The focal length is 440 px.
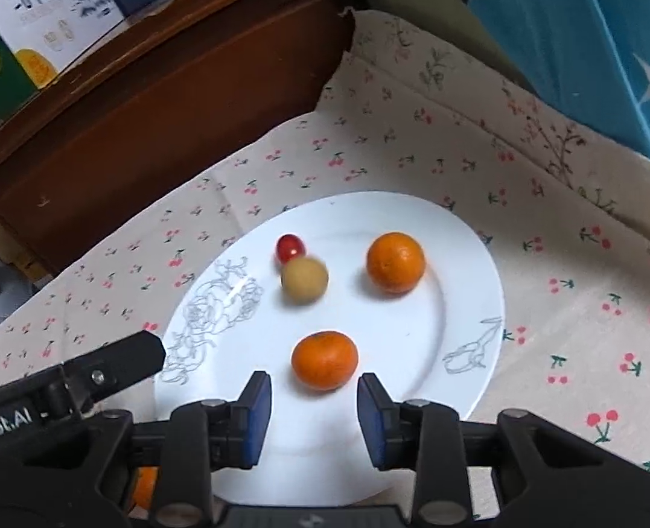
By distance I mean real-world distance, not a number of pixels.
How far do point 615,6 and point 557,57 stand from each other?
4.1 cm

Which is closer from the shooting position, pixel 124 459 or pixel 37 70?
pixel 124 459

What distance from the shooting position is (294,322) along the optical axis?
0.259 meters

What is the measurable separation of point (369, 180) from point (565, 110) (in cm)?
17.2

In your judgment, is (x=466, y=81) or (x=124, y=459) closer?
(x=124, y=459)

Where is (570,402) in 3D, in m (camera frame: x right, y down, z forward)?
(0.107, 0.059, 0.168)

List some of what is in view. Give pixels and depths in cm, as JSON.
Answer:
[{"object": "brown round fruit", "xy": [304, 279], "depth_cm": 25.3}, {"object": "red cherry tomato", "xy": [289, 246], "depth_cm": 27.9}, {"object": "orange", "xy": [396, 261], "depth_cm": 22.6}, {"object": "white plate", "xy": [437, 355], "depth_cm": 20.7}, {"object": "tangerine", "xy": [325, 361], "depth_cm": 20.5}]

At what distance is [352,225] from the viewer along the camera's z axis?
0.942ft

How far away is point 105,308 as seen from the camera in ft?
1.157

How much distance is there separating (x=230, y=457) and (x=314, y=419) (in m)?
0.122

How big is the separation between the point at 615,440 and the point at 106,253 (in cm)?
43.1

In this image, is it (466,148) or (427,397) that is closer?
(427,397)

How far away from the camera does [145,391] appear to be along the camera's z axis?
0.274 meters

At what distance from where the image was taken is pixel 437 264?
23.9 centimetres

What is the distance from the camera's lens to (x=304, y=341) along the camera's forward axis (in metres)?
0.216

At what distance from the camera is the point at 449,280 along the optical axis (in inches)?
8.97

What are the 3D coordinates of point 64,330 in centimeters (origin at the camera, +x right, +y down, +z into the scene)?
(-23.6, 6.0, 35.7)

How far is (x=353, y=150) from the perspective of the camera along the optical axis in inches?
14.22
